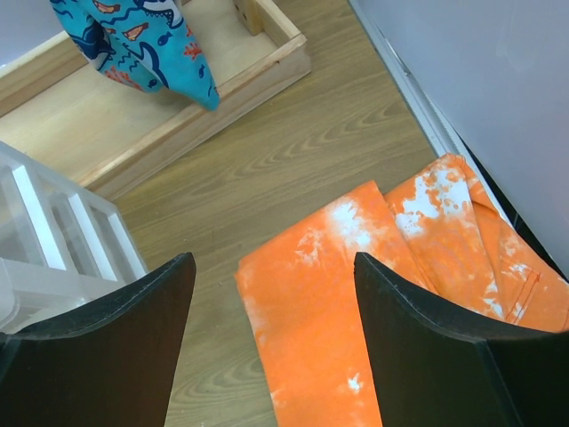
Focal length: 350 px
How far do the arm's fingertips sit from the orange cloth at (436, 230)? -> ~9.3 inches
